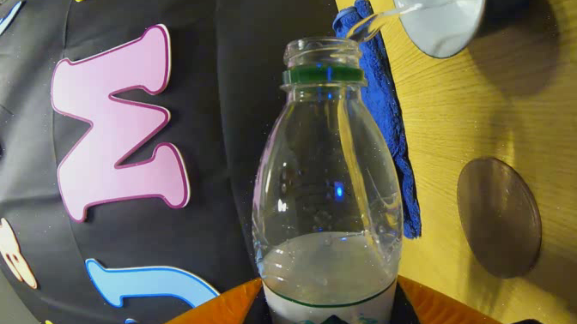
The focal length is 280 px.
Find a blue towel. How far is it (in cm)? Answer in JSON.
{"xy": [381, 85], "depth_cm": 31.2}
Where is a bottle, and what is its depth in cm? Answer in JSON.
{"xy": [328, 201], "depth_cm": 9.1}
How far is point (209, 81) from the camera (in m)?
0.421
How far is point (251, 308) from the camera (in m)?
0.103
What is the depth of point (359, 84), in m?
0.098
